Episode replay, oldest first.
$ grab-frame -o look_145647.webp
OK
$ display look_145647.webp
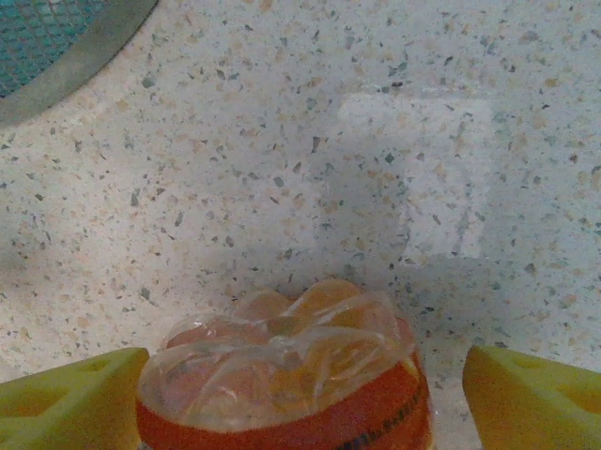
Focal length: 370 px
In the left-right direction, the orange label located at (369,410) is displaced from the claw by 0.5 inches to the right.
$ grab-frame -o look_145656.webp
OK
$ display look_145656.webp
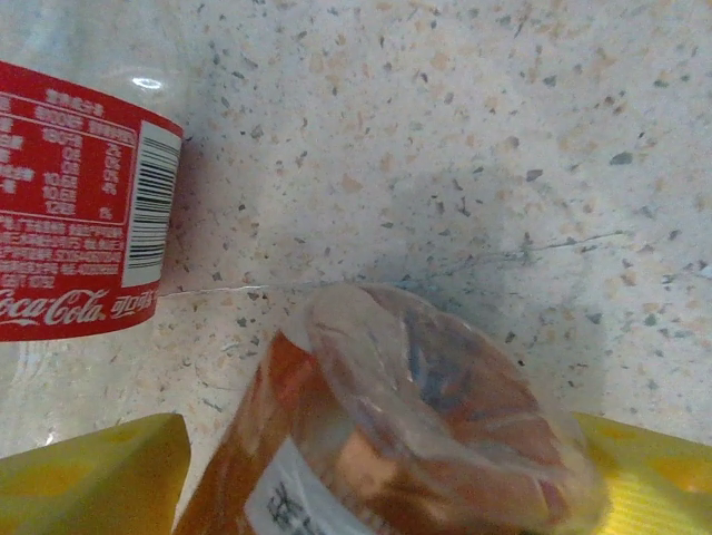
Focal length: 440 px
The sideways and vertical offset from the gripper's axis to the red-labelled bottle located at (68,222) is 2.1 inches to the left and 1.8 inches up.
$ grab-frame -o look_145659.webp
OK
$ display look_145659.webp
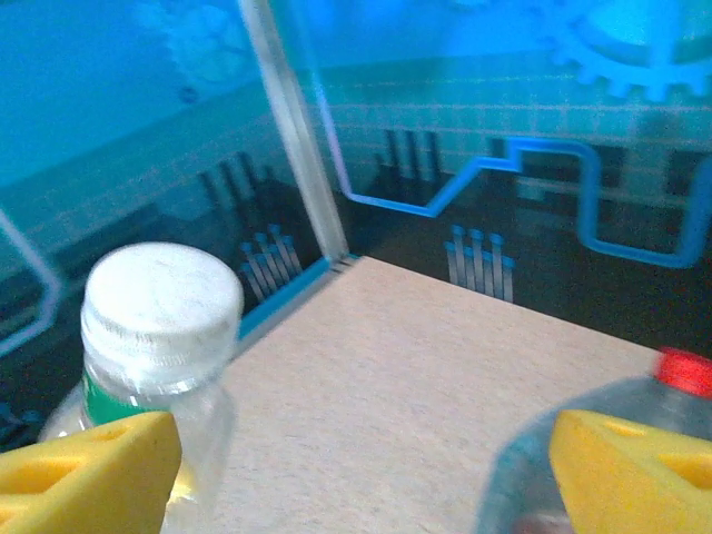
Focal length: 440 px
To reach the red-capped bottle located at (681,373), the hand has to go right.
